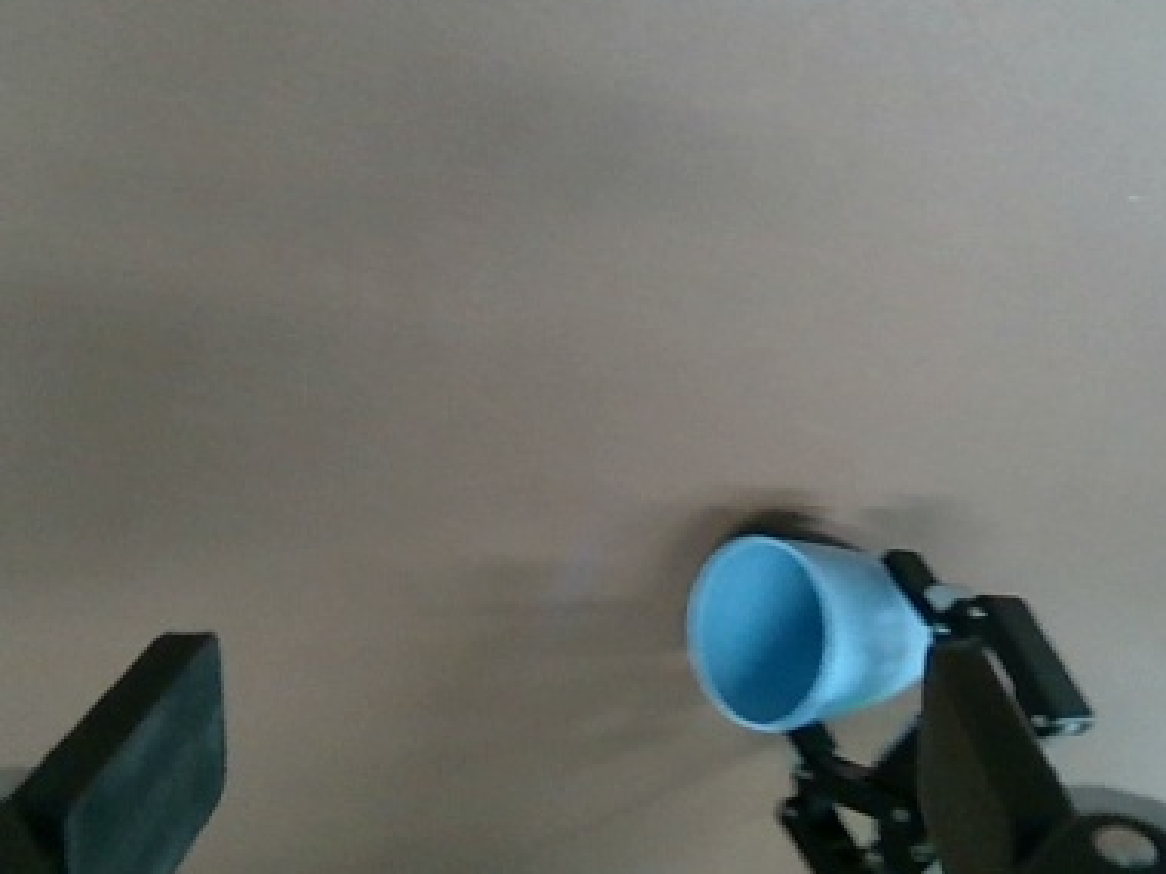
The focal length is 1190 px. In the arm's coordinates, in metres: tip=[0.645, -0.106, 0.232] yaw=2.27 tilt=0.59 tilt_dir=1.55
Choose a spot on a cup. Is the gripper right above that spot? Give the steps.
Cup: at (796, 633)
Spot straight below the gripper: (255, 160)
Offset right in the picture ≈ 0.191 m
Offset up in the picture ≈ -0.259 m
Picture right, in the arm's axes = (cos(yaw), sin(yaw)) = (cos(2.27), sin(2.27)) = (-0.644, 0.765)
Picture up, in the arm's axes = (-sin(yaw), cos(yaw)) = (-0.765, -0.644)
Move = offset right × picture right + offset up × picture up = 0.191 × (-0.644, 0.765) + (-0.259) × (-0.765, -0.644) = (0.075, 0.313) m
Goal = tip + move = (0.645, -0.106) + (0.075, 0.313) = (0.720, 0.207) m
Length of the move = √(0.075² + 0.313²) = 0.322 m
Lined up (within 0.02 m)? 0.322 ≥ 0.02, so no
